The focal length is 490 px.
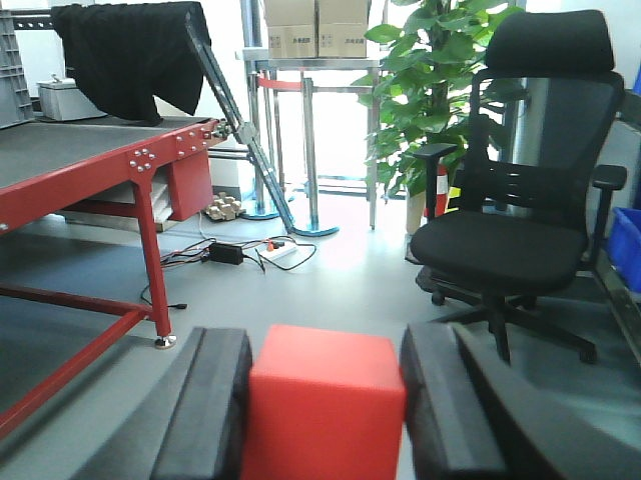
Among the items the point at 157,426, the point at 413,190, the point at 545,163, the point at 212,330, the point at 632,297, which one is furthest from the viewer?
the point at 413,190

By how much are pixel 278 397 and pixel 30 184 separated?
1315 millimetres

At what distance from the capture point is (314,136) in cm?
262.0

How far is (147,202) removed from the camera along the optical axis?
5.386 ft

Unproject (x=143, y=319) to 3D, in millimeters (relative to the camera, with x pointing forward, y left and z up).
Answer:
(1811, 647, -357)

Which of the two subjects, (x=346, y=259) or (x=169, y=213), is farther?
(x=346, y=259)

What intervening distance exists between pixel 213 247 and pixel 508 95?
1503 mm

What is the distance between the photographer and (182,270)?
2404mm

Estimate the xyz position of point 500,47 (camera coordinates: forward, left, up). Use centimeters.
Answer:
(167.2, -60.2, 58.9)

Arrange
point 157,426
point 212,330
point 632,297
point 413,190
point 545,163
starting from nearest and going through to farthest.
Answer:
point 157,426 < point 212,330 < point 632,297 < point 545,163 < point 413,190

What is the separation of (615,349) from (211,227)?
6.805ft

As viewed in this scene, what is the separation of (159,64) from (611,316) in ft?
6.330

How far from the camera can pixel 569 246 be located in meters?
1.495

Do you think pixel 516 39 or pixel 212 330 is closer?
pixel 212 330

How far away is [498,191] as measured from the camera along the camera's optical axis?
179.7cm

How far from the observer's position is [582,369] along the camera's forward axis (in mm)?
1631

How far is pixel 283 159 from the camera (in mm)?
2852

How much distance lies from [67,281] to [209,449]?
2564mm

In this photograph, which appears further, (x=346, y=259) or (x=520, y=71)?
(x=346, y=259)

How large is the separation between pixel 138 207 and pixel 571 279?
1327 mm

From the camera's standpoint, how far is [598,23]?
153.3cm

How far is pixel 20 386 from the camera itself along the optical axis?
162.4 cm

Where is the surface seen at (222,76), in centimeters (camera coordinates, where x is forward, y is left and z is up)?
(192.4, 38.0, 56.8)
